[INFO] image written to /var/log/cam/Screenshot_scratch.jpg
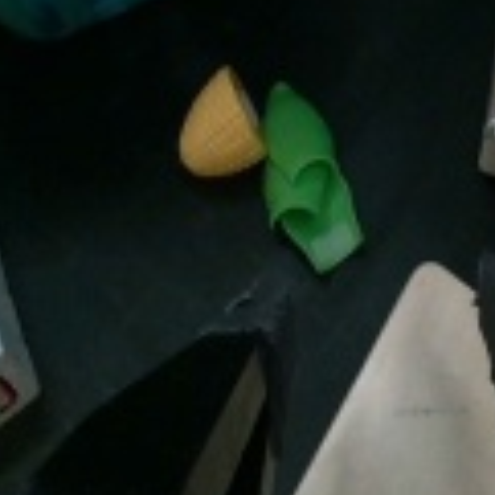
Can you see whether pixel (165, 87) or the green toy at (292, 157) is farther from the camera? Pixel (165, 87).
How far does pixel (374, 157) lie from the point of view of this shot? 31.9 cm.
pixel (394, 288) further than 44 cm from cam No.
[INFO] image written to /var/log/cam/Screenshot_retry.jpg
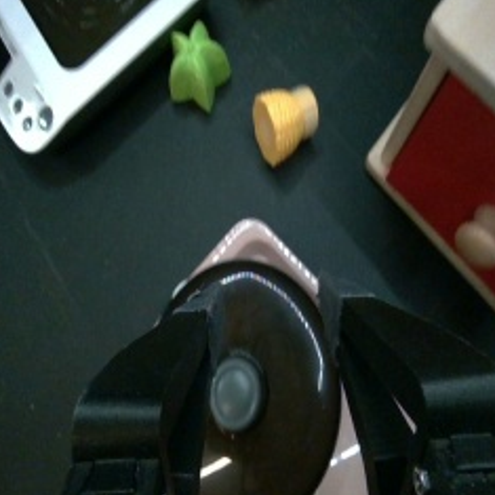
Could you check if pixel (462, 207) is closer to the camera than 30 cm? Yes.
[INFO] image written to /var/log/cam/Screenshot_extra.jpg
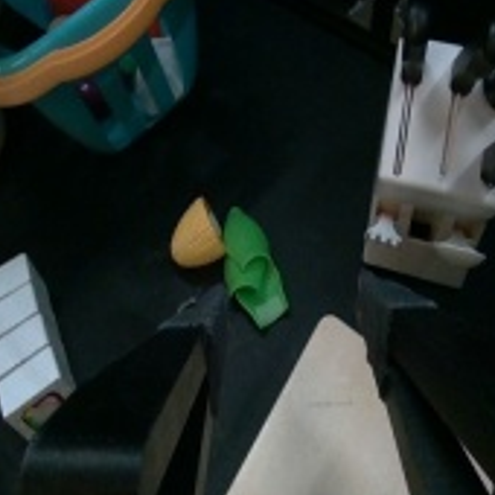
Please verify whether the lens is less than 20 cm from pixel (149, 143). No.
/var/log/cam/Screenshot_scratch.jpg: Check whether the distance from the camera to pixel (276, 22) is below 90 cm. Yes.
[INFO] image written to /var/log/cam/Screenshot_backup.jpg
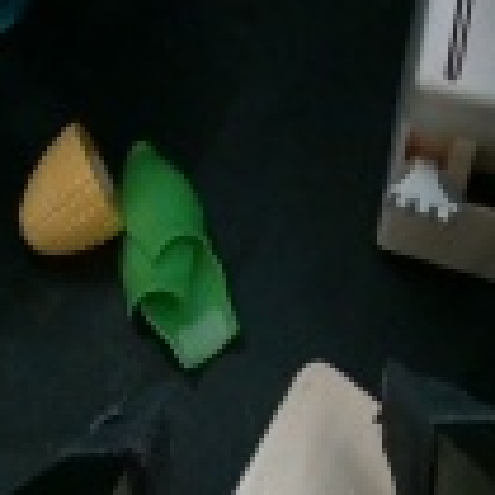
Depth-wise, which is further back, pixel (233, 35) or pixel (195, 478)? Pixel (233, 35).
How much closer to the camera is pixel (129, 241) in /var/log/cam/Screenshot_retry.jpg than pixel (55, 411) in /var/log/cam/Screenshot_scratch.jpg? 4.7 cm.
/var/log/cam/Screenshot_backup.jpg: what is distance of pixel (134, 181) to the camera 30.8 cm.
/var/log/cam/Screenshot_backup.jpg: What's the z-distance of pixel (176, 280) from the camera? 28.6 cm.
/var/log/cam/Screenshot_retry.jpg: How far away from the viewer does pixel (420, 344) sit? 8.7 cm.
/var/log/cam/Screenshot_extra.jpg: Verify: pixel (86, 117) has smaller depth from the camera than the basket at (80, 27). No.
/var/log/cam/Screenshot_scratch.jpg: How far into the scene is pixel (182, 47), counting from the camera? 36.6 cm.
